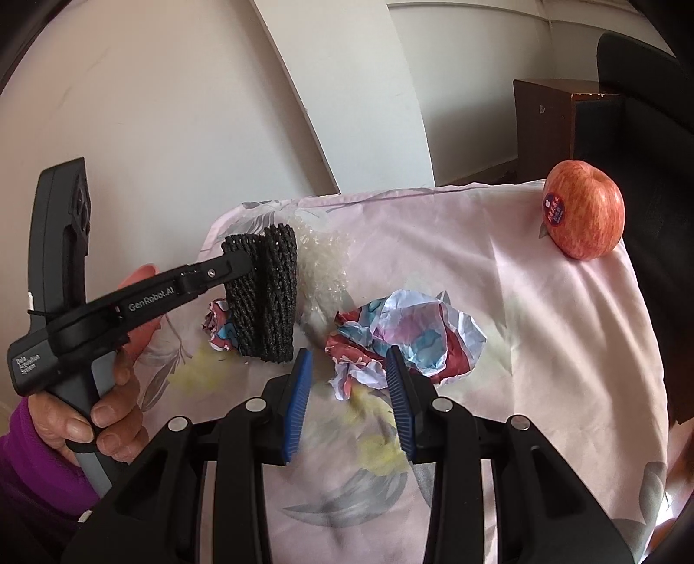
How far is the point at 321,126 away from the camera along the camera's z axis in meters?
0.52

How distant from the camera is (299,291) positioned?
0.650ft

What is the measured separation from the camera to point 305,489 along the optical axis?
0.428 ft

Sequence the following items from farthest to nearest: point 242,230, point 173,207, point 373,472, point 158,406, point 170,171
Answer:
point 173,207
point 170,171
point 242,230
point 158,406
point 373,472

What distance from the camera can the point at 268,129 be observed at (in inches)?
22.87

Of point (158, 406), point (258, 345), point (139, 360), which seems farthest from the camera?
point (139, 360)

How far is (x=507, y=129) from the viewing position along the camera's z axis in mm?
885

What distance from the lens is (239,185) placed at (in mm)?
654

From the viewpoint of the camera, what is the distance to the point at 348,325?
0.555 ft

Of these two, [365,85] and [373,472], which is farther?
[365,85]

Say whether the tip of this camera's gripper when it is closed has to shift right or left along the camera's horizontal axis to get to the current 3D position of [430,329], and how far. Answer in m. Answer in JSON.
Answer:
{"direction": "right", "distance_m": 0.048}

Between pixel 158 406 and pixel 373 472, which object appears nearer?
pixel 373 472

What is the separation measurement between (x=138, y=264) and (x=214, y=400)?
30.09 inches

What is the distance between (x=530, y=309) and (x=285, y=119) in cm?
67.7

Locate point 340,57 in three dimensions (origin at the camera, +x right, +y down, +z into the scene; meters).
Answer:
(-0.018, -0.493, 0.418)

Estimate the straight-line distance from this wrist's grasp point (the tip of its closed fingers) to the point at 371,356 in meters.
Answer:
0.03

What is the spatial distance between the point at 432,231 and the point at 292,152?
560 millimetres

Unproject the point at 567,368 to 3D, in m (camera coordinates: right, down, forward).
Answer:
(0.140, 0.053, 0.122)

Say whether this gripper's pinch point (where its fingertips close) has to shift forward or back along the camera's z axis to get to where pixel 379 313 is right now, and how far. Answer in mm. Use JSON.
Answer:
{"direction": "forward", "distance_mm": 45}

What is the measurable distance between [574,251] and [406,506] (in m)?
0.21

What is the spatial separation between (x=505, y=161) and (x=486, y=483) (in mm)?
1311

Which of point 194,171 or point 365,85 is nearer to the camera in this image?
point 365,85

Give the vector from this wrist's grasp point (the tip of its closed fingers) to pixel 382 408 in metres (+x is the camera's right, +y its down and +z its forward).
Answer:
(0.020, 0.040, 0.025)

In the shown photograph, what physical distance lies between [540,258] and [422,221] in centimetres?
11.7

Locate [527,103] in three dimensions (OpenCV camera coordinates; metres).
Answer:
(0.439, -0.447, 0.427)

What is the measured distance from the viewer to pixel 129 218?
0.57 m

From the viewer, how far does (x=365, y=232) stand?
268mm
